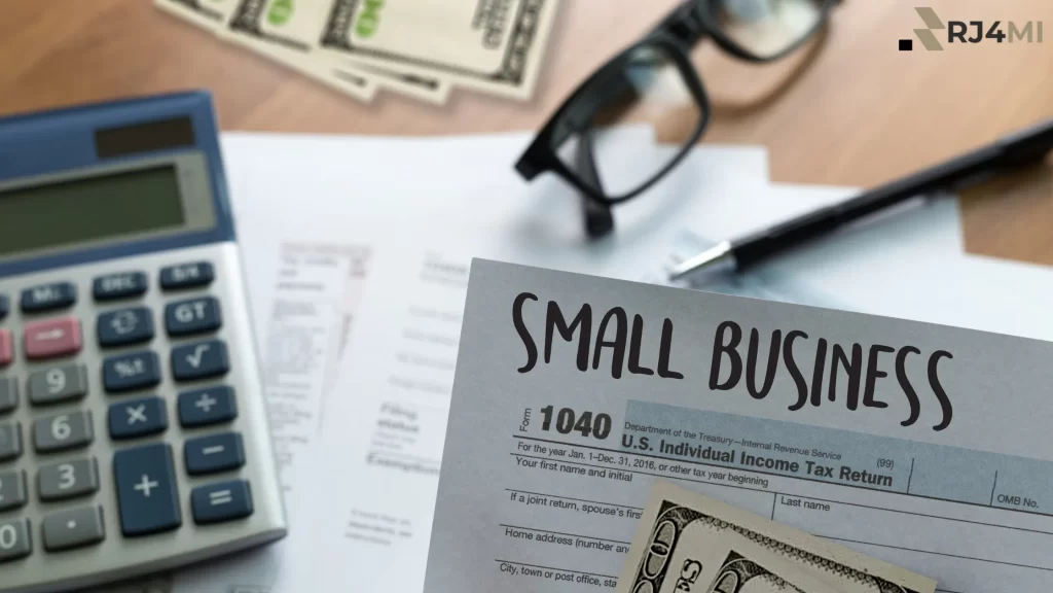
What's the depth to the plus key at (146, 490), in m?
The depth of the plus key at (146, 490) is 0.307m.

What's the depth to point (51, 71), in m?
The depth of point (51, 71) is 0.376m.

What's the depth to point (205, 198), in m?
The depth of point (205, 198) is 0.343m.

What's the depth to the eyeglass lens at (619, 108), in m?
The depth of the eyeglass lens at (619, 108) is 0.375m.

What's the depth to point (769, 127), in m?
The depth of point (769, 127) is 0.368m.

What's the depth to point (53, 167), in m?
The depth of point (53, 167) is 0.342m.

